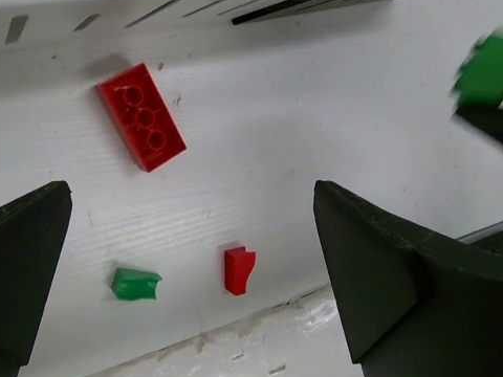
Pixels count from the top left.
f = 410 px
Which way should the gripper drift, left or right, to bump into the small red lego at pixel (131, 96)?
Answer: Left.
Placing a thin print of this photo face up on a lightbox and looking down, which side would the small red lego at pixel (131, 96) appear on: left or right?
Answer: Left.
